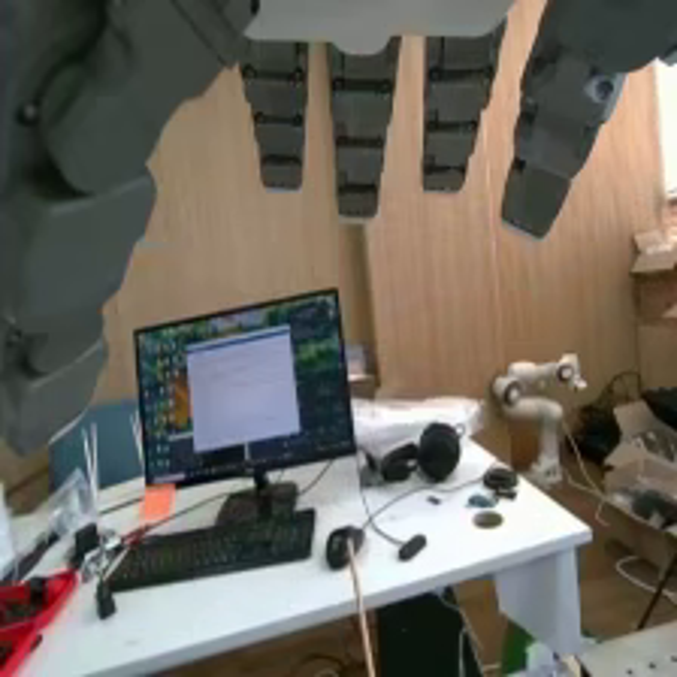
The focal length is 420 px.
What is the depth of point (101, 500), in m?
1.311
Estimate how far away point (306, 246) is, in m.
2.839
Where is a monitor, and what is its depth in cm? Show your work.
Position in the image: (246, 397)
Edge pixels: (140, 408), (346, 374)
Apparent span = sqrt((346 - 140)^2 + (408 - 374)^2) = 209 px
Actual span: about 53.7 cm
Distance from the camera = focal length * actual span / apparent span = 420 * 53.7 / 209 = 107.9 cm
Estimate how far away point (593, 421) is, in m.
2.935
